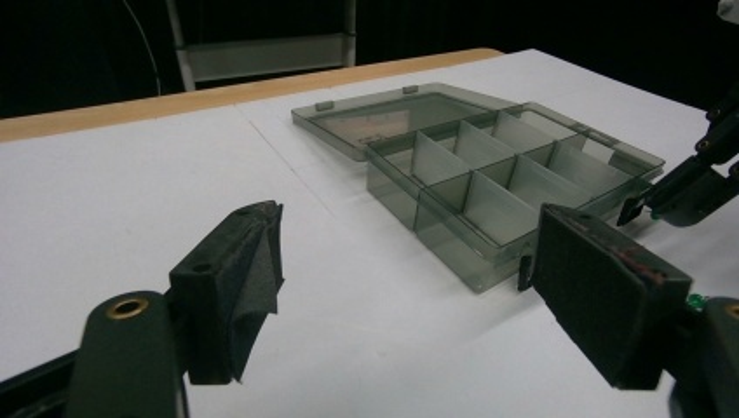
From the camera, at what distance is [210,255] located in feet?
0.23

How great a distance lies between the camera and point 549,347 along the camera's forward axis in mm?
205

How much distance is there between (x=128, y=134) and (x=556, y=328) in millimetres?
385

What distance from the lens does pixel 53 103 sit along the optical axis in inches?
52.97

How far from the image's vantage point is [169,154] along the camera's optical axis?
1.084ft

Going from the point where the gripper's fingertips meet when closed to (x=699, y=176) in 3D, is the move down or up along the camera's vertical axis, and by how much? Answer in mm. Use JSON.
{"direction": "up", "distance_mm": 28}

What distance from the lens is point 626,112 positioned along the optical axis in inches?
18.62

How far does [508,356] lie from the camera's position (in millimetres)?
199

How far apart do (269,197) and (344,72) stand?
1.043ft

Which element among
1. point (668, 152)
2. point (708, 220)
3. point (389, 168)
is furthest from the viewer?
point (668, 152)

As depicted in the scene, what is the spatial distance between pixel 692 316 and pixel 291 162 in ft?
0.99

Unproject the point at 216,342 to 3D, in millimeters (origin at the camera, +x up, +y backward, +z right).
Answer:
(-24, -68, -28)

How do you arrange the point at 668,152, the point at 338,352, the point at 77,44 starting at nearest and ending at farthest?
the point at 338,352 < the point at 668,152 < the point at 77,44

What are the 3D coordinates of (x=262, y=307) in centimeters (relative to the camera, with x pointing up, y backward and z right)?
(-2.3, -8.7, -2.5)

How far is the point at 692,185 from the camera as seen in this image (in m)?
0.23

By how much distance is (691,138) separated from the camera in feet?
1.39

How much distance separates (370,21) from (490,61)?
1.29 metres

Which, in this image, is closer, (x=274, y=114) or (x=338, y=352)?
(x=338, y=352)

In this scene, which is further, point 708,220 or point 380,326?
point 708,220

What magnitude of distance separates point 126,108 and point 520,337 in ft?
1.50

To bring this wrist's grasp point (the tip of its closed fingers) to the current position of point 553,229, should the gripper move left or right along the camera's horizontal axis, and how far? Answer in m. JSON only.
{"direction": "right", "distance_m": 0.034}

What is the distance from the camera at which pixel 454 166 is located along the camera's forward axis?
279 mm

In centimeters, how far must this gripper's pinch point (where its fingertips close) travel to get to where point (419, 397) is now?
10.5

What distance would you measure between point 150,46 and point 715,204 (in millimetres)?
1726

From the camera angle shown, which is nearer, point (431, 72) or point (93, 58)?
point (431, 72)

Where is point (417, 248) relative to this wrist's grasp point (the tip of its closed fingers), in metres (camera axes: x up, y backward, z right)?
(-0.019, -0.145, 0.023)

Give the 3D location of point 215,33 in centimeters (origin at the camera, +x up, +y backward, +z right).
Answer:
(71.7, -153.3, -63.2)
